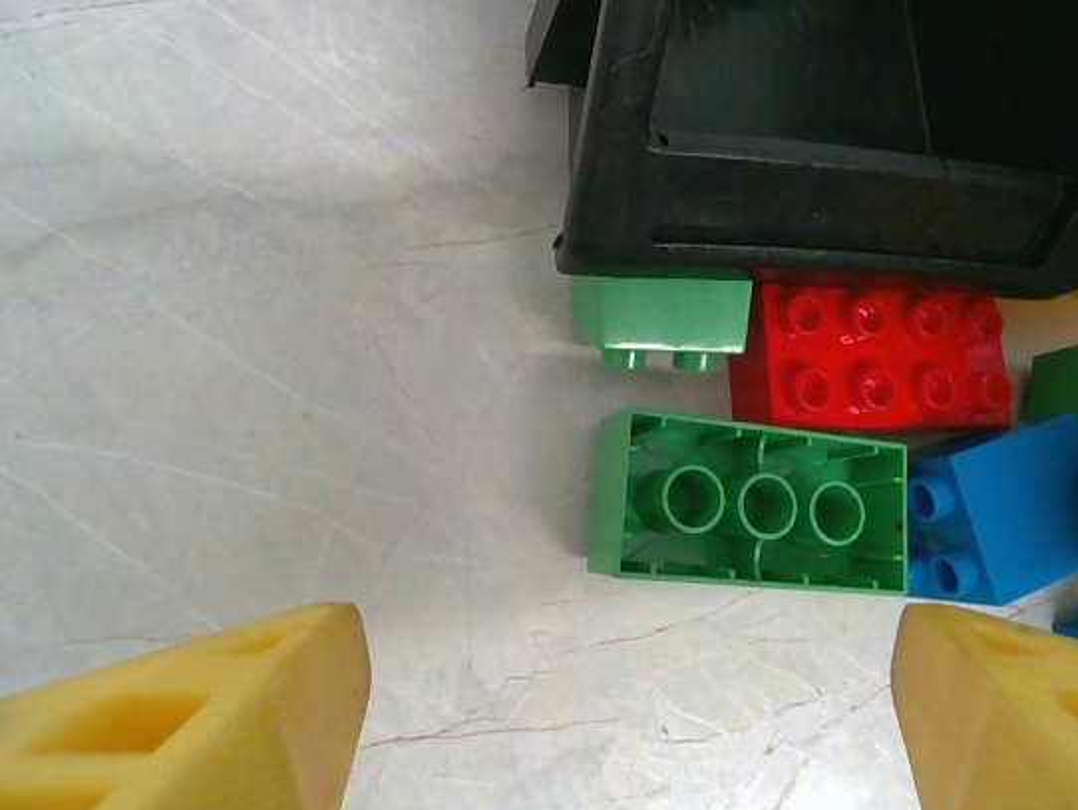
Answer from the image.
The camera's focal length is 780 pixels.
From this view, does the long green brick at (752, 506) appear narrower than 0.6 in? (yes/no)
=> No.
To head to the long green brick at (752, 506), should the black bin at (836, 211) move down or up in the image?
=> Down.
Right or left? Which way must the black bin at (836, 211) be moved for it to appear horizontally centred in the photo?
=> Left.
